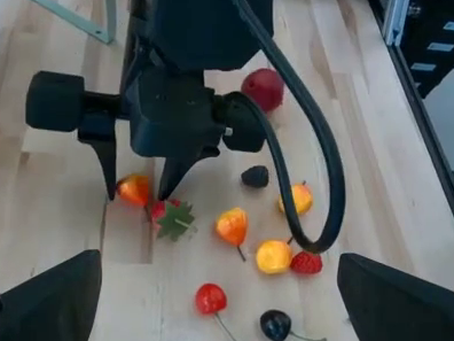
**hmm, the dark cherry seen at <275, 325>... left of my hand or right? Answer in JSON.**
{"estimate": "right"}

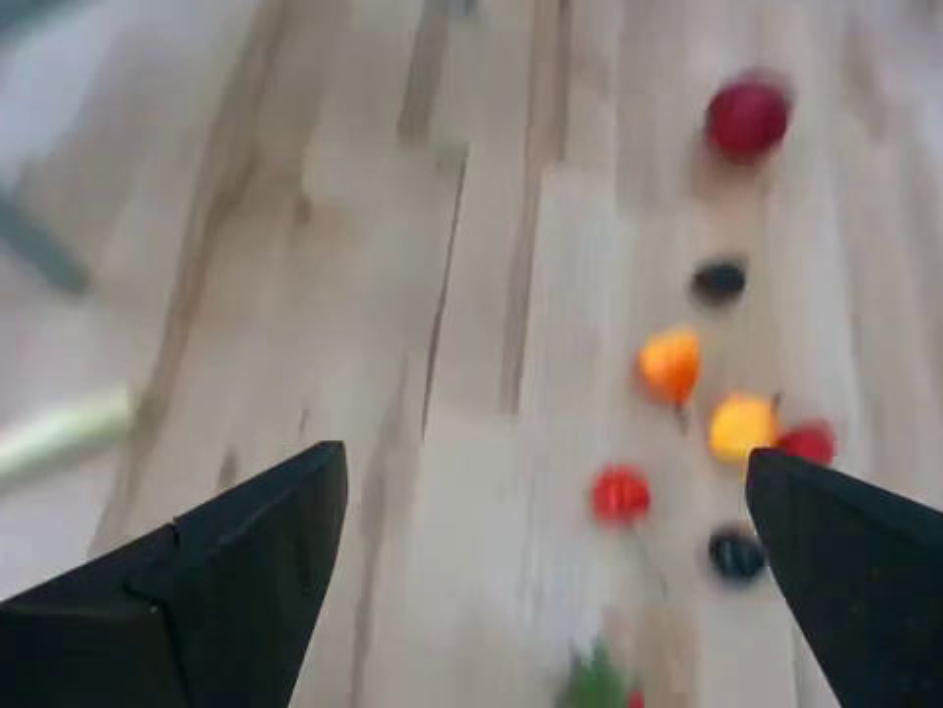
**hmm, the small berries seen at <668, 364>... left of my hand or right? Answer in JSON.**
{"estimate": "right"}

